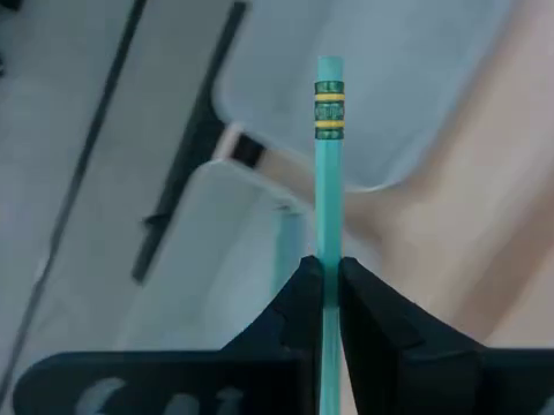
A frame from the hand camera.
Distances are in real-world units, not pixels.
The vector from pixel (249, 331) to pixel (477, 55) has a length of 26.2 cm.
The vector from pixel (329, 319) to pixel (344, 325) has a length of 0.8 cm.
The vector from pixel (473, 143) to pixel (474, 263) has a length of 8.3 cm.
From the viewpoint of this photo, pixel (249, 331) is 6.6 cm away.
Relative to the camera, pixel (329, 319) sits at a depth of 9.6 cm.
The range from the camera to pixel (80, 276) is 179.9 cm.
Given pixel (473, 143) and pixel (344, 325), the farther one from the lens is pixel (473, 143).
